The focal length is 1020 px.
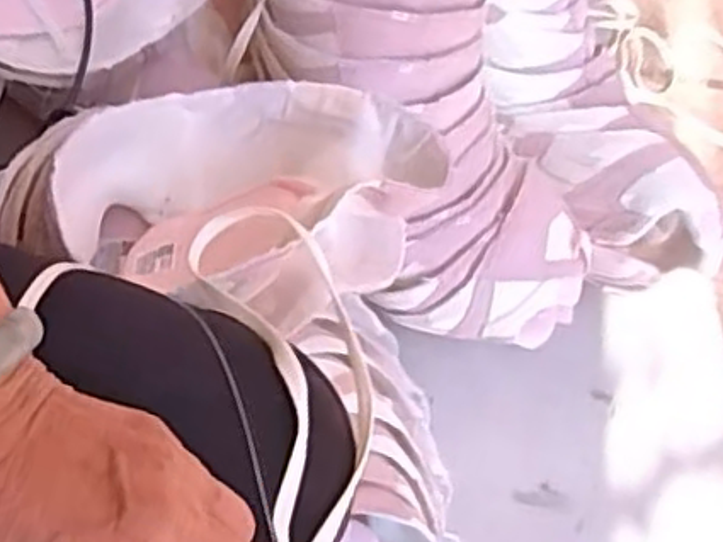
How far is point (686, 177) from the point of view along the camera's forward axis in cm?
75.7

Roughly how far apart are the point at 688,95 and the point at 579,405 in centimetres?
32.3

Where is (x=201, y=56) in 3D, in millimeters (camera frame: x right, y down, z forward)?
(-119, -156, 739)

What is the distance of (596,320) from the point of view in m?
0.832

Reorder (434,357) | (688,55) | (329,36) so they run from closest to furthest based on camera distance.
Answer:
(329,36), (434,357), (688,55)

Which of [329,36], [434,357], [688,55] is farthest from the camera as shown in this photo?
[688,55]

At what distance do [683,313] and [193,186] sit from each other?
439 millimetres

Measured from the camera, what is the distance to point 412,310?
735mm

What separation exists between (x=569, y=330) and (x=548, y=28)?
23.2 cm

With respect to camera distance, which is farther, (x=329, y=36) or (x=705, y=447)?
(x=705, y=447)

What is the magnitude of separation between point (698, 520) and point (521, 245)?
262 millimetres

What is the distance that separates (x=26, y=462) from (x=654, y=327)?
64.2 cm

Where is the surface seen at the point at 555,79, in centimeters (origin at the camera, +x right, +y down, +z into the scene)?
(13.6, -14.0, 78.6)

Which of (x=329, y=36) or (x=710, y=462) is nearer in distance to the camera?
(x=329, y=36)

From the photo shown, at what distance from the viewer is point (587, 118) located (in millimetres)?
770

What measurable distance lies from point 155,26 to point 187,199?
0.143 meters

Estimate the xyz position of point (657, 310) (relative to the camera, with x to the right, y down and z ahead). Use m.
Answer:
(0.224, 0.032, 0.840)

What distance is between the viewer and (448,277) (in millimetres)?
717

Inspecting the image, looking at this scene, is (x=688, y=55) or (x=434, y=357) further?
(x=688, y=55)

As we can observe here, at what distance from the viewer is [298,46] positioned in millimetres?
668

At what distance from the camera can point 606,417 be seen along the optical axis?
2.679 feet

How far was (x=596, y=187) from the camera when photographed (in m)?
0.767

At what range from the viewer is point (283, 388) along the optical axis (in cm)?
39.2
